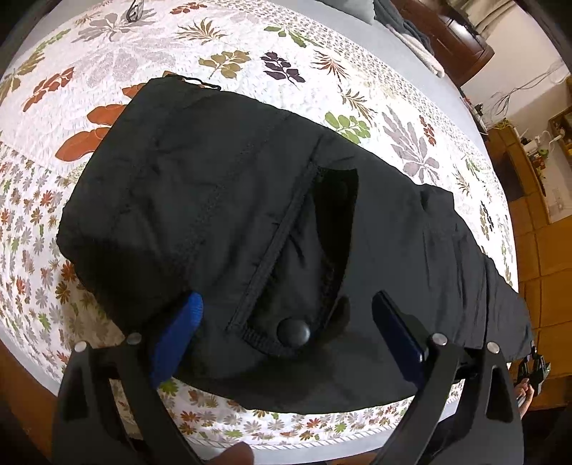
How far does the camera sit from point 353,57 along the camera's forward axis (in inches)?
14.49

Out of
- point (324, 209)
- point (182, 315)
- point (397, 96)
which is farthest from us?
point (397, 96)

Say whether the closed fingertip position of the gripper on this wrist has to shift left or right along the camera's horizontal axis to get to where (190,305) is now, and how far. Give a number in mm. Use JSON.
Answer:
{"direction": "left", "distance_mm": 44}

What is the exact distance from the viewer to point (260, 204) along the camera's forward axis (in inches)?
4.98

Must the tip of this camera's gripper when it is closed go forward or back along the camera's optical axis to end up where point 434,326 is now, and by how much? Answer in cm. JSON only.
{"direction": "forward", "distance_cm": 3.8}

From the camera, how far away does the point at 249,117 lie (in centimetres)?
12.9

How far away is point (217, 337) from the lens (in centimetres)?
11.1

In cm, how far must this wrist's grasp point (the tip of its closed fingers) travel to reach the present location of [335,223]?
5.2

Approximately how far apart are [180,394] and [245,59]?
0.356 meters

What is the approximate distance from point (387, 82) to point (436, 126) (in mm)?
177

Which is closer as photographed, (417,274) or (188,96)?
(188,96)

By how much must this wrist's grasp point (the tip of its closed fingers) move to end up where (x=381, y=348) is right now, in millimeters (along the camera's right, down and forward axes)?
(71, 49, 5)

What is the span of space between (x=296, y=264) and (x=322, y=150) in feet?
0.279

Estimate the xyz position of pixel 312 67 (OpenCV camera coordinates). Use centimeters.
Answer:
(4.3, -27.5, 28.1)

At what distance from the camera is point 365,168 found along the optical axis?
16.7cm

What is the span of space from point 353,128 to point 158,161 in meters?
0.254

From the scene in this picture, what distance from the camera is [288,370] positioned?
11.7cm

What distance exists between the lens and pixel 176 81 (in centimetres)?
11.4

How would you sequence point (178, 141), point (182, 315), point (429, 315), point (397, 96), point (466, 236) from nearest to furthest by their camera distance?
point (182, 315)
point (178, 141)
point (429, 315)
point (466, 236)
point (397, 96)

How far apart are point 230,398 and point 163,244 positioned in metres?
0.106

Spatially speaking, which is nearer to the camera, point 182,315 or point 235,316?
point 182,315

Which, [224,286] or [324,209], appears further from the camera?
[324,209]

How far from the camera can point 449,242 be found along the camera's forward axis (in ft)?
0.684

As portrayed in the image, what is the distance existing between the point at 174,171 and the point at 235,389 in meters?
0.133

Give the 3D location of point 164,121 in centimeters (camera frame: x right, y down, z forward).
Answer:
(-7.5, -7.0, 10.7)

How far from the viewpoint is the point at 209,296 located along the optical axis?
112 millimetres

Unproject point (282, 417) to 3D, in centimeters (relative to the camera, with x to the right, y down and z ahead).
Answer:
(-0.3, 14.4, 12.9)
